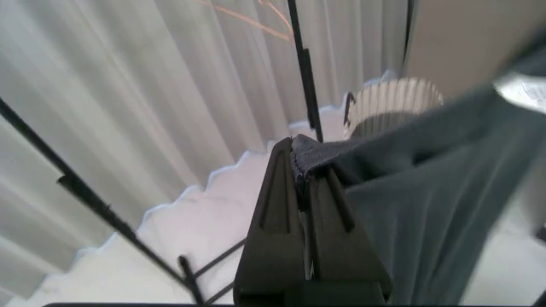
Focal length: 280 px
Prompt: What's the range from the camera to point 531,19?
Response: Close to 114.4 cm.

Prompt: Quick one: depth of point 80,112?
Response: The camera is 111.7 cm from point 80,112.

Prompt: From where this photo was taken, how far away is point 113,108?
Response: Roughly 117.4 cm from the viewpoint.

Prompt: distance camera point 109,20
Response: Roughly 101.9 cm from the viewpoint.

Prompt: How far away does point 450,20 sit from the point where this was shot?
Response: Looks like 138.6 cm.

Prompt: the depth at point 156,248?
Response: It's roughly 135.6 cm from the lens.

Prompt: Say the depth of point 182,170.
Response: Its depth is about 148.4 cm.

